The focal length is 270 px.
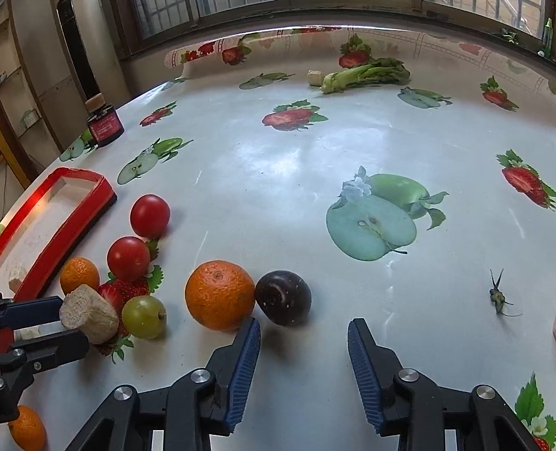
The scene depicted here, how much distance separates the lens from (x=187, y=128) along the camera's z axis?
0.333 m

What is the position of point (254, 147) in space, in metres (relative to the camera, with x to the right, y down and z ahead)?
(-0.024, -0.077, 0.258)

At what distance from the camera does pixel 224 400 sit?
0.219 ft

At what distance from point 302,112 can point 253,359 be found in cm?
27.7

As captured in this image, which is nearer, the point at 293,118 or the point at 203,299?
the point at 203,299

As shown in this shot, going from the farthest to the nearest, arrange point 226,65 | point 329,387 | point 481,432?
point 226,65 → point 329,387 → point 481,432

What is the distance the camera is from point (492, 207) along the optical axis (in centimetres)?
16.2

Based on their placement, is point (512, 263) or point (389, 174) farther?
point (389, 174)

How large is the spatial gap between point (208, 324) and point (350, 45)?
0.515 m

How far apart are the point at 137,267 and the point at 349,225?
14.2 cm

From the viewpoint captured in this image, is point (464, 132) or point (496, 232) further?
point (464, 132)

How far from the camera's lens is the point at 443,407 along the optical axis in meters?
0.055

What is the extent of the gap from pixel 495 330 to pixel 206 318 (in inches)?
6.08

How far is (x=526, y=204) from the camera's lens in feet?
0.515

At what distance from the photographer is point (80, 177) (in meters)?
0.273

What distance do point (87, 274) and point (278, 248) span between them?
5.54 inches

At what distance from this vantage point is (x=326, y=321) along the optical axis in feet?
0.424

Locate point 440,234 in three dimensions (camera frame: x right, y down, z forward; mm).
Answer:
(106, 4, 154)

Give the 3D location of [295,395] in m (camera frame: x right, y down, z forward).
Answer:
(0.007, 0.078, 0.106)

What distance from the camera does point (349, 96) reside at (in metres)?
0.323

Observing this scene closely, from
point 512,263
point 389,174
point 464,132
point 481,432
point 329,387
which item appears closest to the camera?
point 481,432

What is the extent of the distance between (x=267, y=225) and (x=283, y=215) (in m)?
0.013

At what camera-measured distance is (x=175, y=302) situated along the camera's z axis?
0.152m
